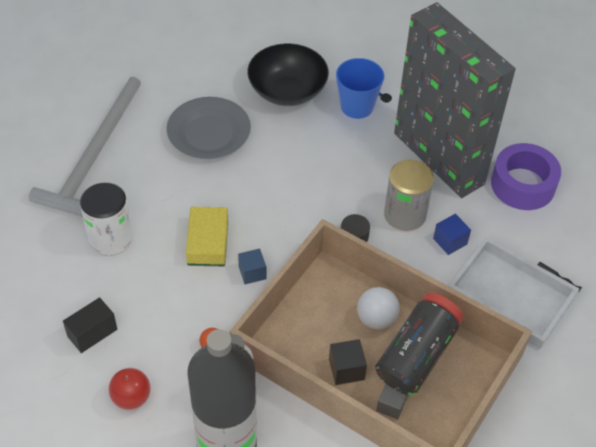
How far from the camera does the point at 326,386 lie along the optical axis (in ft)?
4.890

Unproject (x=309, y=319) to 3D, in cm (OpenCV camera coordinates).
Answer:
(1.9, 15.4, 164.3)

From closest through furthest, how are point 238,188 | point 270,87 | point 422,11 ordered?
1. point 422,11
2. point 238,188
3. point 270,87

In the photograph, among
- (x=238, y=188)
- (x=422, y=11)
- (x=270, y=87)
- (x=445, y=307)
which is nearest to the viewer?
(x=445, y=307)

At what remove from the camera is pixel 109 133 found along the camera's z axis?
185.8 cm

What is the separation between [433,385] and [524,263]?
0.905 feet

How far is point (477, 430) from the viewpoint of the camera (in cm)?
153.1

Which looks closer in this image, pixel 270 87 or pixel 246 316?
pixel 246 316

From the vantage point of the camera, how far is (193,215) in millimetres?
1721

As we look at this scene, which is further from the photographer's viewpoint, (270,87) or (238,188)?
(270,87)

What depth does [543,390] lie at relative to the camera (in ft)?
5.181

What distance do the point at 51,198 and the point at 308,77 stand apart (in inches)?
21.49

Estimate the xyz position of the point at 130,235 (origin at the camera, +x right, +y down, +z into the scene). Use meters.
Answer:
(-0.281, 0.021, 1.709)

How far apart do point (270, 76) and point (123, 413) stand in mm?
742

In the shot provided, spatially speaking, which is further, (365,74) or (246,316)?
(365,74)

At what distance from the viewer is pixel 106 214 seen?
1.628 meters

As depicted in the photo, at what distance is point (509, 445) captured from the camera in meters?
1.521

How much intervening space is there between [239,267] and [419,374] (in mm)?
377

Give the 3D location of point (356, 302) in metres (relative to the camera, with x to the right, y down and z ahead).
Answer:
(0.095, 0.129, 1.664)

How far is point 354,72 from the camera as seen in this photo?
1.913 meters

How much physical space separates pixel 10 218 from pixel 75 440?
44.2cm

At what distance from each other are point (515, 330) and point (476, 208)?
0.974 feet

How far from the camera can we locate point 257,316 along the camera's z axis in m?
1.595
